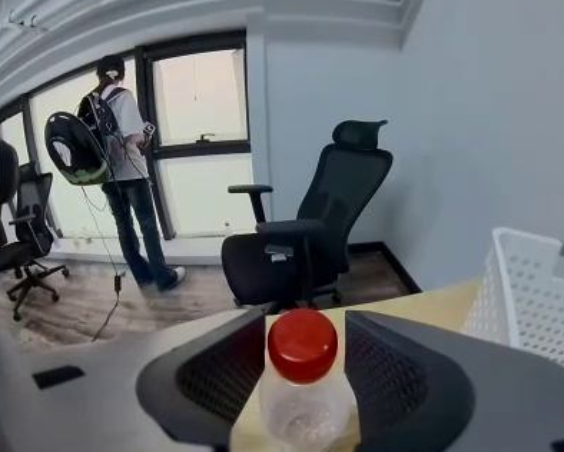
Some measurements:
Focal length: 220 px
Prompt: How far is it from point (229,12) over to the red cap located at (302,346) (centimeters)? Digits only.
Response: 172

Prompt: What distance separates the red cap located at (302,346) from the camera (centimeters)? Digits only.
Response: 9

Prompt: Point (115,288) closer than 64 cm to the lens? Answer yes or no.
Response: no

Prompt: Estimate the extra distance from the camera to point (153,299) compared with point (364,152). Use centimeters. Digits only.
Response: 50

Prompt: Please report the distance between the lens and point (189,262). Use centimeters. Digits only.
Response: 176

